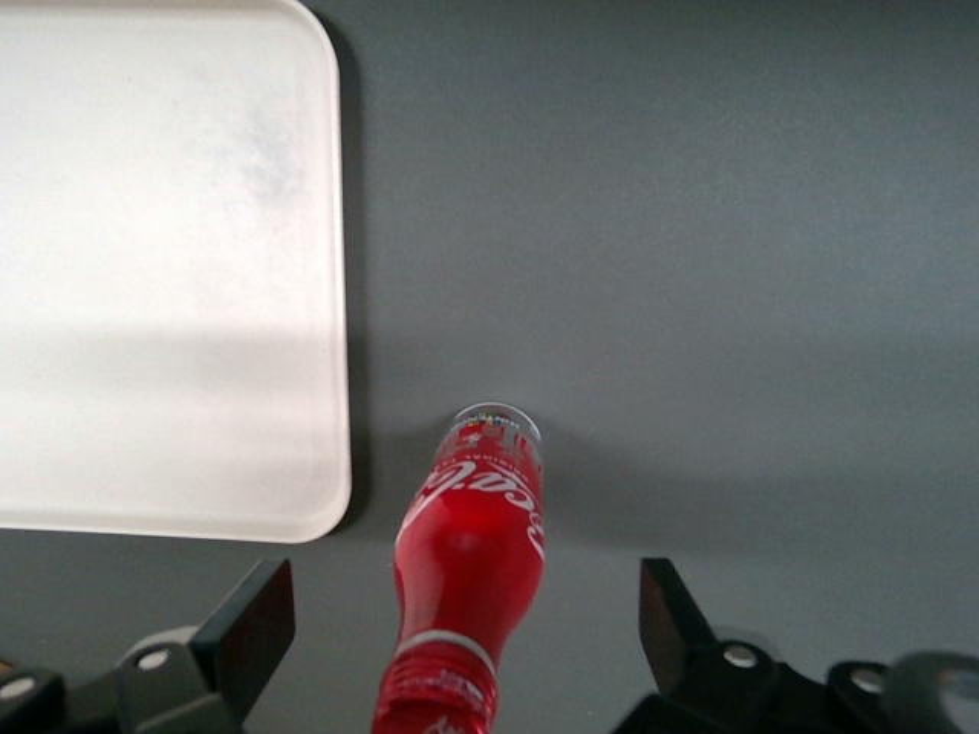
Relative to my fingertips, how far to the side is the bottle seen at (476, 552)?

right by 4 mm

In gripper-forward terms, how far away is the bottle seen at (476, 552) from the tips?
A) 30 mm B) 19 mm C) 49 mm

B

